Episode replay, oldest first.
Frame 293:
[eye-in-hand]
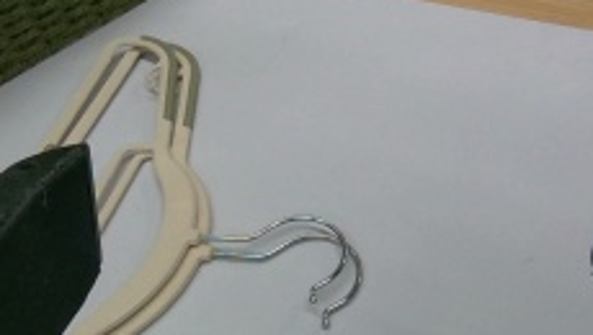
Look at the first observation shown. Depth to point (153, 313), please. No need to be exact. Roughly 27cm from the viewpoint.
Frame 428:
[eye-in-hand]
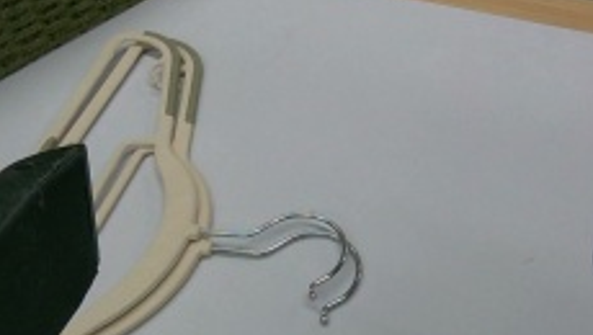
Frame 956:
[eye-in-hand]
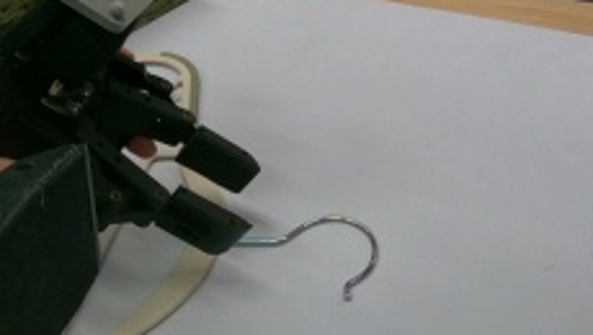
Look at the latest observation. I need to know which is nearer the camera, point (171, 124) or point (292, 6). Going with point (171, 124).
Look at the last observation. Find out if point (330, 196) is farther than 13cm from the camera yes
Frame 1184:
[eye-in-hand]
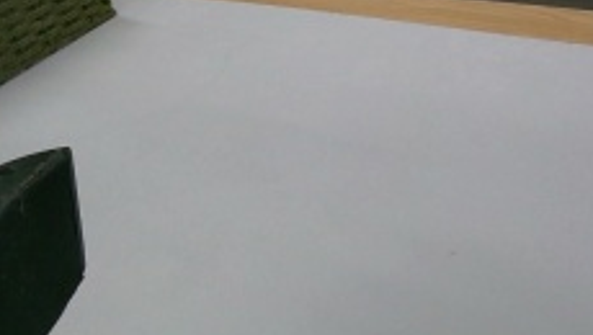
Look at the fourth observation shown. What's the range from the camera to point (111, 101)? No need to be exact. 44cm from the camera.
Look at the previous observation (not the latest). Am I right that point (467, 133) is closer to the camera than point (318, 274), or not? no
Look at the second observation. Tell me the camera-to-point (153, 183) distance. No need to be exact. Point (153, 183) sits about 34cm away.
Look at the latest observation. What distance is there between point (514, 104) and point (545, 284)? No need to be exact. roughly 14cm
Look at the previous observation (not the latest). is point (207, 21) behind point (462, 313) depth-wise yes
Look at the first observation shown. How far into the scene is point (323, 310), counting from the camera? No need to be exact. Point (323, 310) sits about 26cm away.
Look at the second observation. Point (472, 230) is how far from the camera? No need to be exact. Estimated at 28cm.
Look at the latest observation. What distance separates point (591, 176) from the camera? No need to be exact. It's about 30cm away.
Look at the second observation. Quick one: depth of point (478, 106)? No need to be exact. Depth: 35cm.
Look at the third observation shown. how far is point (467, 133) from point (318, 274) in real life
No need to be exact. Just about 13cm.
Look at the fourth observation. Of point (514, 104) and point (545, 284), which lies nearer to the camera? Point (545, 284) is nearer.
